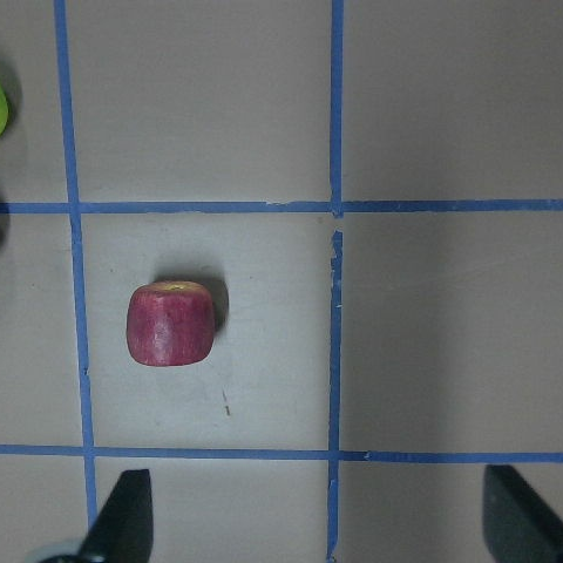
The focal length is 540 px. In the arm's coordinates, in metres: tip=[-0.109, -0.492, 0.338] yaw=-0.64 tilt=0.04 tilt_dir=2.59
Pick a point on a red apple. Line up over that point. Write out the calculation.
Red apple: at (170, 313)
Going straight down, the gripper lands at: (303, 302)
Error right in the image ≈ -0.107 m
Error up in the image ≈ 0.003 m
Image right, in the arm's axes = (cos(yaw), sin(yaw)) = (cos(-0.64), sin(-0.64)) = (0.802, -0.597)
Image up, in the arm's axes = (-sin(yaw), cos(yaw)) = (0.597, 0.802)
Move = error right × image right + error up × image up = -0.107 × (0.802, -0.597) + 0.003 × (0.597, 0.802) = (-0.084, 0.066) m
Goal = tip + move = (-0.109, -0.492) + (-0.084, 0.066) = (-0.193, -0.426) m
Length of the move = √((-0.084)² + 0.066²) = 0.107 m
Lined up to begin with (within 0.02 m)? 0.107 ≥ 0.02, so no
